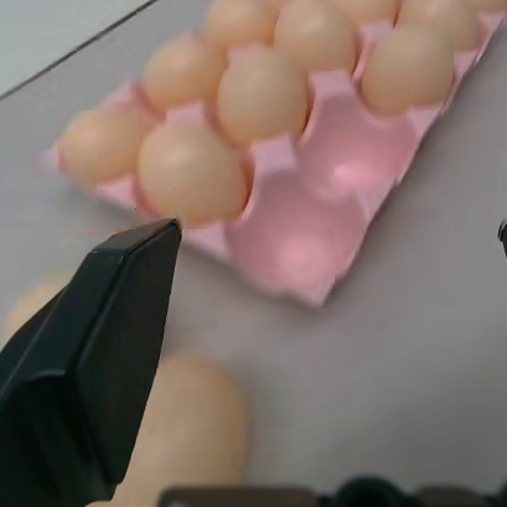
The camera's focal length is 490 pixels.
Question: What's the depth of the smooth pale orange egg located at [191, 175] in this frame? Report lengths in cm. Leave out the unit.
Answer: 17.5

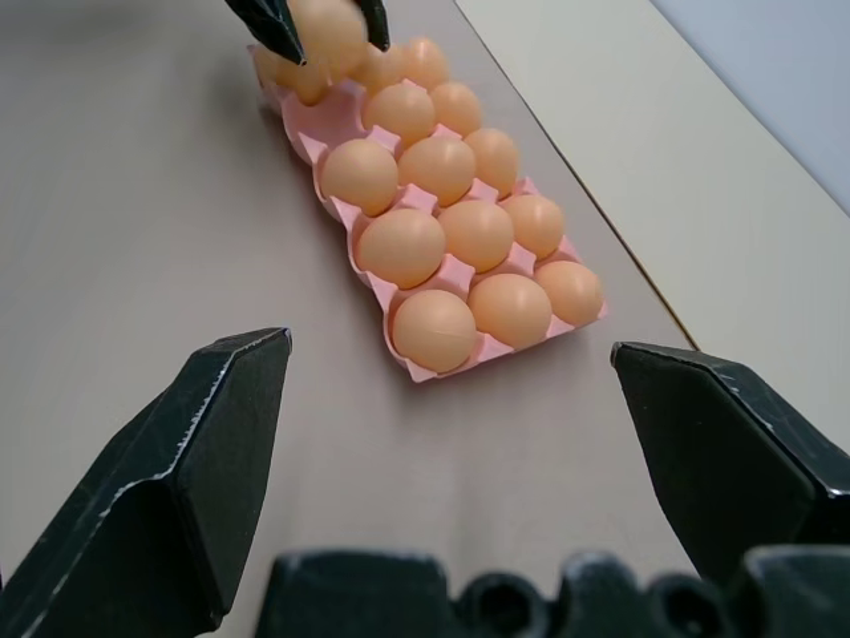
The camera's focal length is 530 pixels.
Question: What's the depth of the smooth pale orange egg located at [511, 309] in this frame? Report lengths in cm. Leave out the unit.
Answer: 25.5

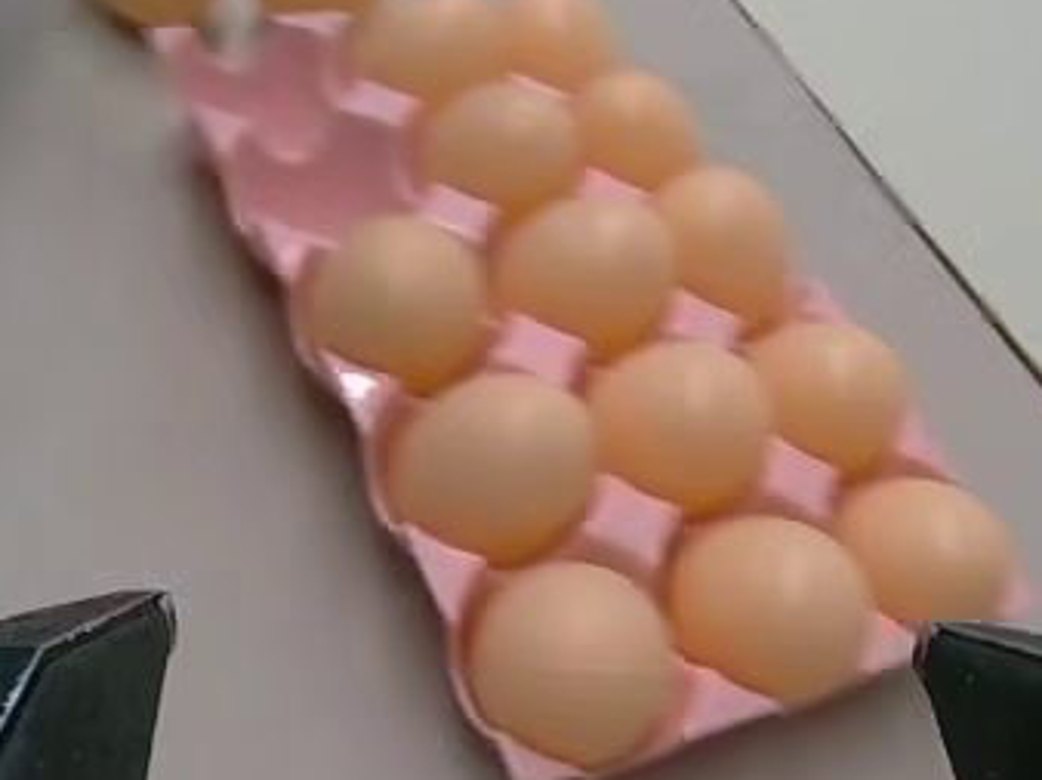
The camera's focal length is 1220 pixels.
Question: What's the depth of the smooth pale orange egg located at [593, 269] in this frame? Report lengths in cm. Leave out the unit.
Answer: 27.5

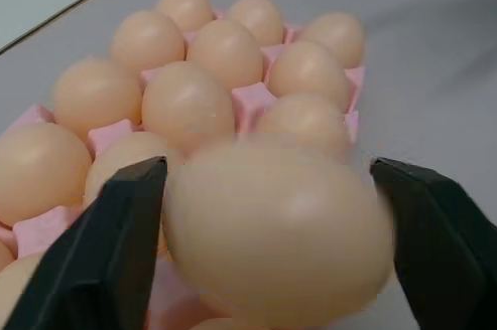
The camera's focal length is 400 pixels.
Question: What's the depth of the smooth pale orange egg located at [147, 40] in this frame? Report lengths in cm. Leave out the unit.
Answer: 19.4

